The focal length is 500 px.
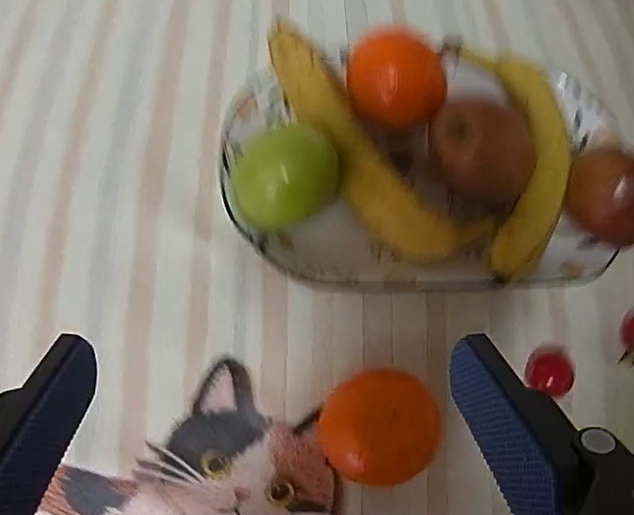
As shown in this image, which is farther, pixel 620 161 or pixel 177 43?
pixel 177 43

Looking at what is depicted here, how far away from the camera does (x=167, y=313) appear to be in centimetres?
28.5

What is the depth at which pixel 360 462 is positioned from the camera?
0.733ft

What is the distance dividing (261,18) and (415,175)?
17.4 cm

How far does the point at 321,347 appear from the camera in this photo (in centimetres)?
28.3

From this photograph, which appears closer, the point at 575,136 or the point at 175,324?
the point at 175,324

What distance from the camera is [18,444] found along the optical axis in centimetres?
7.1

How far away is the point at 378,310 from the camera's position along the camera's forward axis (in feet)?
0.95

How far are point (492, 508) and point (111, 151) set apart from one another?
33.9cm

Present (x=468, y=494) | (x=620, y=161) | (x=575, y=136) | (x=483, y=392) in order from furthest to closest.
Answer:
(x=575, y=136) > (x=468, y=494) > (x=620, y=161) > (x=483, y=392)

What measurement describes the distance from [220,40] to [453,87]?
17.6cm

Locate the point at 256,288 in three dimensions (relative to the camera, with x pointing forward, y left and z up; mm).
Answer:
(292, 35, -18)

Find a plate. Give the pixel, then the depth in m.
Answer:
(581, 117), 0.312 m

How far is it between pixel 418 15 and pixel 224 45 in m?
0.16

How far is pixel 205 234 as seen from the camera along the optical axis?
0.30 meters

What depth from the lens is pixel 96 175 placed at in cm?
30.7

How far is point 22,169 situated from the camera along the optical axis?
0.31 m

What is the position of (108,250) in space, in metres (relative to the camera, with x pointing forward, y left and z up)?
(0.293, 0.131, 0.003)
